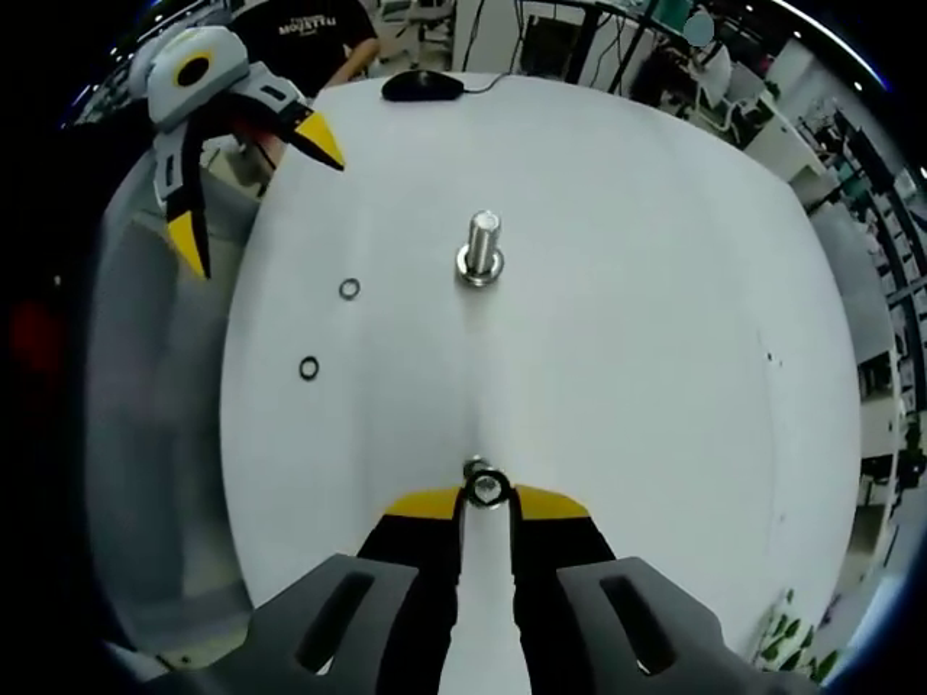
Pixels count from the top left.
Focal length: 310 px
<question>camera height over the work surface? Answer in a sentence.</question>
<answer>The camera is 21.2 cm above the work surface.</answer>
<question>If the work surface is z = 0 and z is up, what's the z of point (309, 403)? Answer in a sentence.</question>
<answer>Point (309, 403) is 0.0 cm above the work surface.</answer>
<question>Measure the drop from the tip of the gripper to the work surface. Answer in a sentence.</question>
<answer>The tool tip's height over the work surface is 7.6 cm.</answer>
